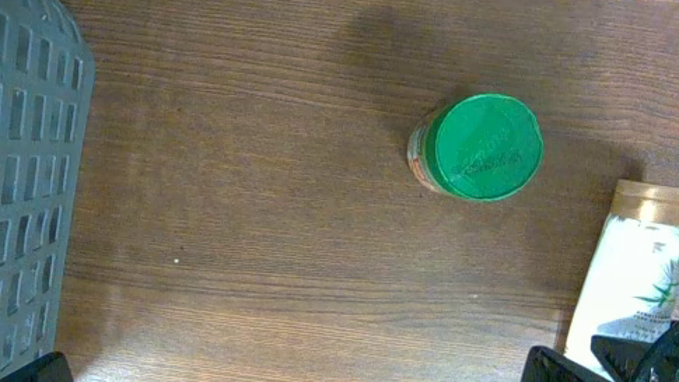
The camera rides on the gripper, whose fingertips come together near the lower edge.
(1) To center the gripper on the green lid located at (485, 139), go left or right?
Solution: Hmm, right.
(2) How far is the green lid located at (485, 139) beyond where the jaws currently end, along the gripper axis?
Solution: Roughly 7.8 inches ahead of the tips.
